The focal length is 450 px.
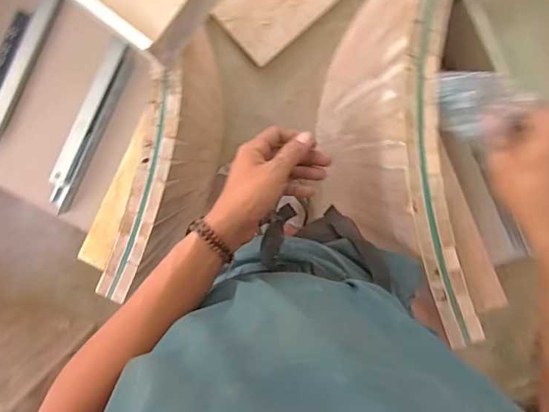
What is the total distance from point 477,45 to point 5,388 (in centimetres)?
124.5

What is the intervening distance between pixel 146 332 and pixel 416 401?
8.70 inches

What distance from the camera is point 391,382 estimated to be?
0.998 ft

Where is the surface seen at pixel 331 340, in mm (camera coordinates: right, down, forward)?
(38, 95, 347)

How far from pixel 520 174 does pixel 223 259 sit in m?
0.263

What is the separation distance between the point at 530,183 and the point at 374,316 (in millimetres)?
166

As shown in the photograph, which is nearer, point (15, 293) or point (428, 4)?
point (428, 4)

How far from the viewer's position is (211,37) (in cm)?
143.8

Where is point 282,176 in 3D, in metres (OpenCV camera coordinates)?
(0.005, -0.031, 0.451)

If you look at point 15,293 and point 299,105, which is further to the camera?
point 15,293

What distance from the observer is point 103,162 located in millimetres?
812

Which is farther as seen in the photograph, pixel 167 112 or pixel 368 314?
pixel 167 112

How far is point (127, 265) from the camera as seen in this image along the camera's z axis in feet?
2.007

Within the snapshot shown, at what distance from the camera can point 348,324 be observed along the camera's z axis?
378 mm

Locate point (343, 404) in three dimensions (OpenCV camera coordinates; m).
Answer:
(0.035, 0.108, 0.269)

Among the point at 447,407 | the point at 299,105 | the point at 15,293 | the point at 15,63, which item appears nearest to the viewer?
the point at 447,407

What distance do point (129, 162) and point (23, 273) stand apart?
142.8 centimetres

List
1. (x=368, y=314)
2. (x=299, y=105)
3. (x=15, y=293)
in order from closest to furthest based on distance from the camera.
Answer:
(x=368, y=314)
(x=299, y=105)
(x=15, y=293)

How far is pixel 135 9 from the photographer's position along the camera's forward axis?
45.9 centimetres

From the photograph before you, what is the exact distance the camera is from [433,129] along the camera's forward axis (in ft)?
1.989

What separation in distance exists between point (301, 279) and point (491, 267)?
33.3cm

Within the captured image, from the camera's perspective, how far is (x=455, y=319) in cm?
63.1

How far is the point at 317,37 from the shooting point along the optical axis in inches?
59.95
